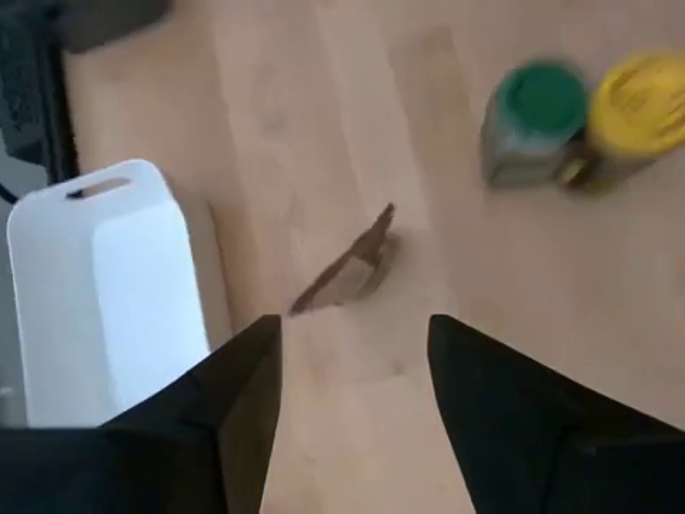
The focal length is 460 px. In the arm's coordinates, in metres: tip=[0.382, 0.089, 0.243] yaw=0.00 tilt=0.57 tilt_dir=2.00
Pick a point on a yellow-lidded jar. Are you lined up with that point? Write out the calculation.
Yellow-lidded jar: at (650, 107)
Going straight down, the gripper lands at: (414, 341)
Offset right in the image ≈ 0.121 m
Offset up in the image ≈ 0.110 m
Image right, in the arm's axes = (cos(yaw), sin(yaw)) = (cos(0.00), sin(0.00)) = (1.000, 0.000)
Image up, in the arm's axes = (-sin(yaw), cos(yaw)) = (0.000, 1.000)
Move = offset right × image right + offset up × image up = 0.121 × (1.000, 0.000) + 0.110 × (0.000, 1.000) = (0.121, 0.110) m
New position = tip + move = (0.382, 0.089) + (0.121, 0.110) = (0.503, 0.199) m
Distance to move = √(0.121² + 0.110²) = 0.164 m
Lined up (within 0.02 m)? 0.164 ≥ 0.02, so no
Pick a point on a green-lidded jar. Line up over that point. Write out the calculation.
Green-lidded jar: at (540, 100)
Going straight down, the gripper lands at: (414, 341)
Offset right in the image ≈ 0.073 m
Offset up in the image ≈ 0.119 m
Image right, in the arm's axes = (cos(yaw), sin(yaw)) = (cos(0.00), sin(0.00)) = (1.000, 0.000)
Image up, in the arm's axes = (-sin(yaw), cos(yaw)) = (0.000, 1.000)
Move = offset right × image right + offset up × image up = 0.073 × (1.000, 0.000) + 0.119 × (0.000, 1.000) = (0.073, 0.119) m
New position = tip + move = (0.382, 0.089) + (0.073, 0.119) = (0.455, 0.208) m
Distance to move = √(0.073² + 0.119²) = 0.140 m
Lined up before moving (within 0.02 m)? 0.140 ≥ 0.02, so no
